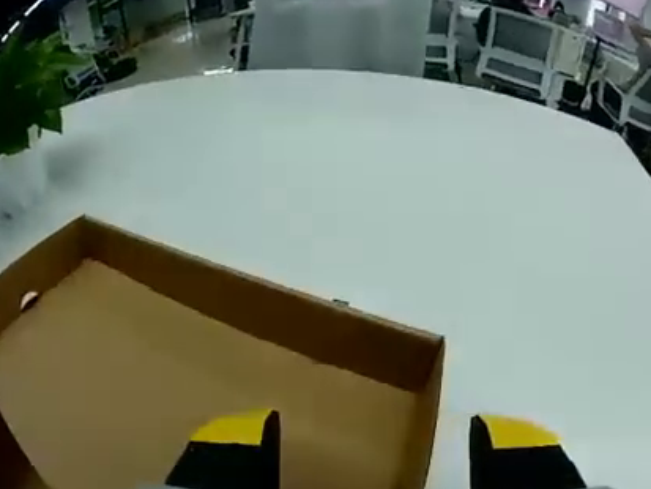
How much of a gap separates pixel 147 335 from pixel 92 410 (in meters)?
0.064

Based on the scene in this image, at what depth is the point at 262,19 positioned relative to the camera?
694 millimetres

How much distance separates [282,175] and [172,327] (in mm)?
236

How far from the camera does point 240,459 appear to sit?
0.073 meters

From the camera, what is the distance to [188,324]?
19.1cm

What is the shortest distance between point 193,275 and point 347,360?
104mm

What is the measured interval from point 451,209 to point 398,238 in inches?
2.94

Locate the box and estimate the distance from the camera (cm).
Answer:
(180, 376), 16.3 cm

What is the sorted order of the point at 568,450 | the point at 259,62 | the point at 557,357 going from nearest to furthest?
the point at 568,450
the point at 557,357
the point at 259,62

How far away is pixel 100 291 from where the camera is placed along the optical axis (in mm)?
213

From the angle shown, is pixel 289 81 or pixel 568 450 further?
pixel 289 81

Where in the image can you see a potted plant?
(0, 123)

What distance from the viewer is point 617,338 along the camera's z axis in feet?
0.657

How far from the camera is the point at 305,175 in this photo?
0.376m

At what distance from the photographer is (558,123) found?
1.603 ft

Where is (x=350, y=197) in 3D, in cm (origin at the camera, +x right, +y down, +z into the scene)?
(2.6, -4.8, 34.3)

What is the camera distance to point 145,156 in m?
0.462

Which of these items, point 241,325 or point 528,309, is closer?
point 241,325

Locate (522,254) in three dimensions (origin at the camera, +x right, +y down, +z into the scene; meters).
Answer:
(0.185, 0.007, 0.275)
